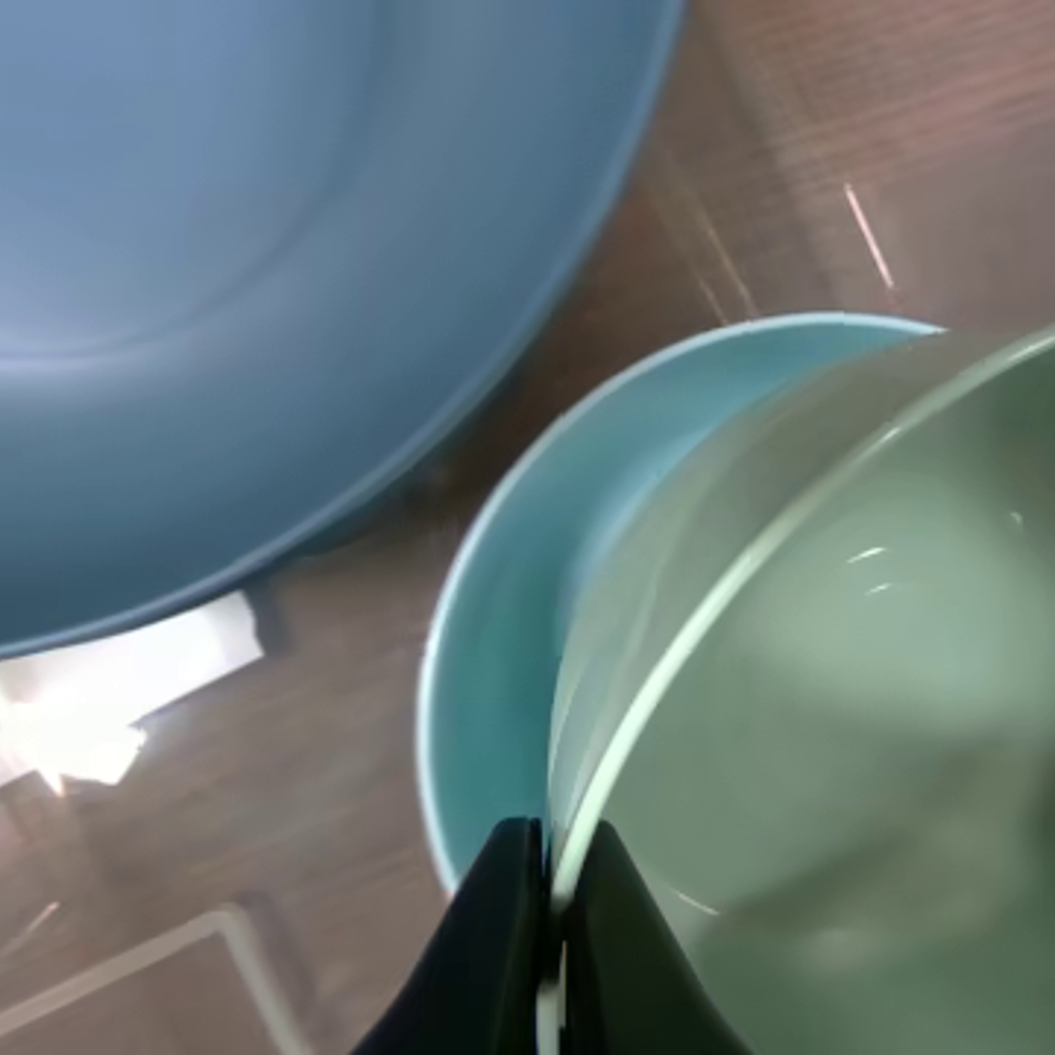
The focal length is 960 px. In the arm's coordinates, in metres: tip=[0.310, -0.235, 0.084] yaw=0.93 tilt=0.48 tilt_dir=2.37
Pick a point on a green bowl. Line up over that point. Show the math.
Green bowl: pixel (1033, 678)
Where the gripper would land: (527, 710)
Error right in the picture ≈ 0.075 m
Error up in the picture ≈ 0.013 m
Picture right, in the arm's axes = (cos(yaw), sin(yaw)) = (cos(0.93), sin(0.93)) = (0.598, 0.802)
Picture up, in the arm's axes = (-sin(yaw), cos(yaw)) = (-0.802, 0.598)
Move = error right × picture right + error up × picture up = 0.075 × (0.598, 0.802) + 0.013 × (-0.802, 0.598) = (0.034, 0.068) m
Goal = tip + move = (0.310, -0.235) + (0.034, 0.068) = (0.344, -0.167) m
Distance to move = √(0.034² + 0.068²) = 0.076 m
Lined up to begin with (within 0.02 m)? 0.076 ≥ 0.02, so no
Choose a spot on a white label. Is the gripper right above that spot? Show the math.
White label: pixel (54, 701)
Where the gripper would land: (527, 710)
Error right in the picture ≈ -0.091 m
Error up in the picture ≈ 0.001 m
Picture right, in the arm's axes = (cos(yaw), sin(yaw)) = (cos(0.93), sin(0.93)) = (0.598, 0.802)
Picture up, in the arm's axes = (-sin(yaw), cos(yaw)) = (-0.802, 0.598)
Move = error right × picture right + error up × picture up = -0.091 × (0.598, 0.802) + 0.001 × (-0.802, 0.598) = (-0.055, -0.072) m
Goal = tip + move = (0.310, -0.235) + (-0.055, -0.072) = (0.255, -0.307) m
Distance to move = √((-0.055)² + (-0.072)²) = 0.091 m
Lined up (within 0.02 m)? 0.091 ≥ 0.02, so no
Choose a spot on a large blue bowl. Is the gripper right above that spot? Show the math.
Large blue bowl: pixel (65, 265)
Where the gripper would land: (527, 710)
Error right in the picture ≈ -0.079 m
Error up in the picture ≈ 0.078 m
Picture right, in the arm's axes = (cos(yaw), sin(yaw)) = (cos(0.93), sin(0.93)) = (0.598, 0.802)
Picture up, in the arm's axes = (-sin(yaw), cos(yaw)) = (-0.802, 0.598)
Move = error right × picture right + error up × picture up = -0.079 × (0.598, 0.802) + 0.078 × (-0.802, 0.598) = (-0.110, -0.017) m
Goal = tip + move = (0.310, -0.235) + (-0.110, -0.017) = (0.200, -0.252) m
Distance to move = √((-0.110)² + (-0.017)²) = 0.111 m
Lined up (within 0.02 m)? 0.111 ≥ 0.02, so no
